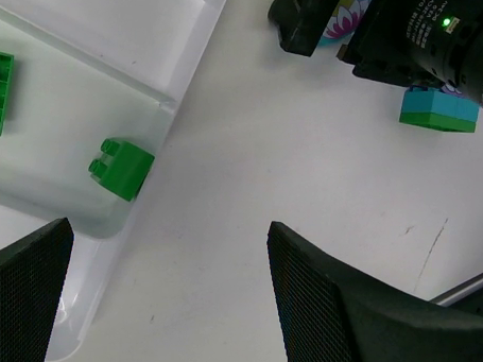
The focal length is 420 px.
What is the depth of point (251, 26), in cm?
32.1
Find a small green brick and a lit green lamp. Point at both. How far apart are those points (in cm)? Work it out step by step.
Small green brick: at (120, 168), depth ≈ 25.5 cm
Lit green lamp: at (446, 23), depth ≈ 20.2 cm
Gap across the image ≈ 18.2 cm
Depth gap = 25.5 − 20.2 = 5.3 cm
Straight-line distance = √(gap across the image² + depth gap²) = √(18.2² + 5.3²) = 19.0 cm
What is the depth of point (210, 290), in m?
0.343
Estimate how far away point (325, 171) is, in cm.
36.9
